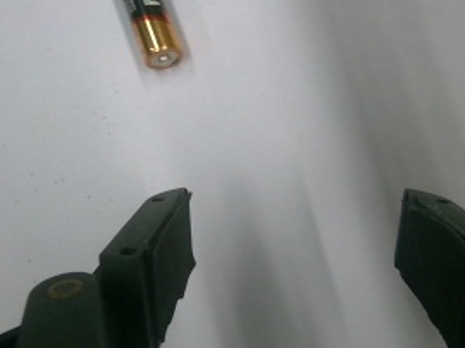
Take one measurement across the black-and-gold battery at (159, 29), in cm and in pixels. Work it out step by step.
True span: about 1.3 cm
Opposite edges: (138, 37), (172, 25)
Span in pixels = sqrt((172 - 138)^2 + (37 - 25)^2) = 36 px
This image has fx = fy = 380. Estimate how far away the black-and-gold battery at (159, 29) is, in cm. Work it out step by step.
Distance from the camera = focal length * true span / span in pixels = 380 * 1.3 / 36 = 13.7 cm
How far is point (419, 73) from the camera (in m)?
0.145
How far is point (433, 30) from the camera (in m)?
0.146
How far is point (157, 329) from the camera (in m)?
0.075
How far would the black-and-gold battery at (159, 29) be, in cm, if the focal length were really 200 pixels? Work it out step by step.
Distance from the camera = focal length * true span / span in pixels = 200 * 1.3 / 36 = 7.2 cm
